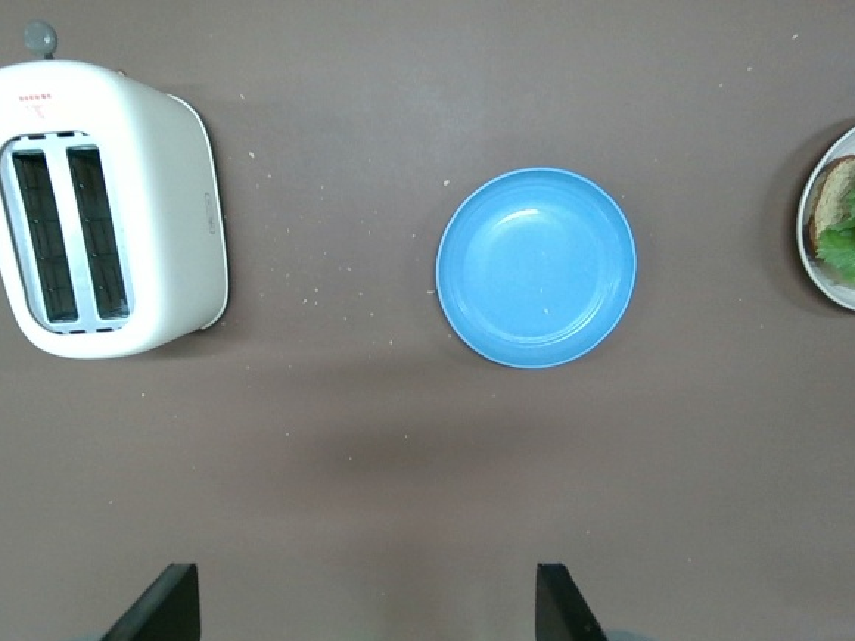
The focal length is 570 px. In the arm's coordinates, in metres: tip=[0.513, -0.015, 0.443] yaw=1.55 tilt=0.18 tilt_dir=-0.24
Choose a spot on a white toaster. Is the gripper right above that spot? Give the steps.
White toaster: at (98, 207)
Where the gripper would land: (413, 304)
Gap right in the image ≈ -0.250 m
Gap up in the image ≈ 0.105 m
Image right, in the arm's axes = (cos(yaw), sin(yaw)) = (cos(1.55), sin(1.55)) = (0.021, 1.000)
Image up, in the arm's axes = (-sin(yaw), cos(yaw)) = (-1.000, 0.021)
Move = gap right × image right + gap up × image up = -0.250 × (0.021, 1.000) + 0.105 × (-1.000, 0.021) = (-0.110, -0.248) m
New position = tip + move = (0.513, -0.015) + (-0.110, -0.248) = (0.403, -0.263) m
Distance to move = √((-0.110)² + (-0.248)²) = 0.271 m
Lined up (within 0.02 m)? 0.271 ≥ 0.02, so no
